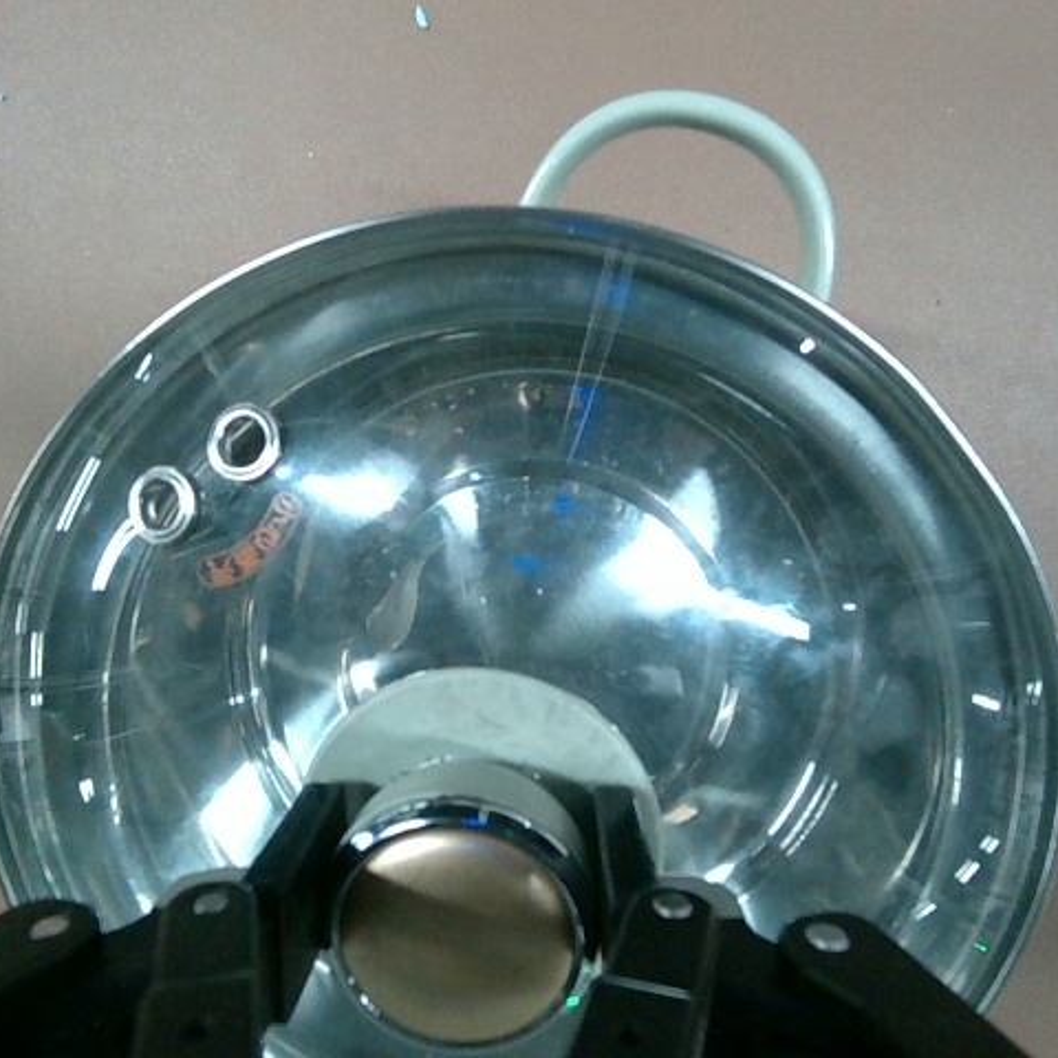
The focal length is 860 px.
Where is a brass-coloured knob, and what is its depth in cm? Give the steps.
Position in the image: (459, 929)
Edge pixels: (357, 874), (559, 1000)
Size in the image = √((559 - 357)² + (1000 - 874)²) = 238 px
Real size ≈ 3.6 cm
Depth = focal length × real size / size in the image = 860 × 3.6 / 238 = 13.0 cm
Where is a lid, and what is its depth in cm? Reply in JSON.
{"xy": [691, 554], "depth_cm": 18.4}
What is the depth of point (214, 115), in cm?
30.6
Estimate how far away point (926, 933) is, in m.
0.190
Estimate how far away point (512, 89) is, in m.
0.297
